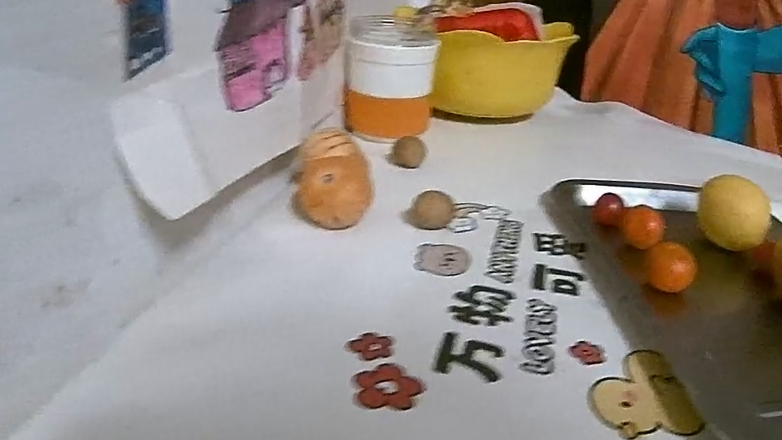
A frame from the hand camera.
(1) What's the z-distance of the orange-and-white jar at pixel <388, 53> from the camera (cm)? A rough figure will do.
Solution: It's about 50 cm away.
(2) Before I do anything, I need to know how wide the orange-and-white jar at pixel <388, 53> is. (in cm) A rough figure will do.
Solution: The orange-and-white jar at pixel <388, 53>: about 8 cm.
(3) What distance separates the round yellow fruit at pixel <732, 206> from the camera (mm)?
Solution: Its depth is about 363 mm.
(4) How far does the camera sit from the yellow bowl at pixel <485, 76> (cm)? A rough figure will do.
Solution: Somewhere near 56 cm.
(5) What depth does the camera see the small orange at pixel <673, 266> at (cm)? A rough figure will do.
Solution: Roughly 33 cm.
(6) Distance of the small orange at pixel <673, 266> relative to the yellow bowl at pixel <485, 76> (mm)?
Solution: My estimate is 311 mm.
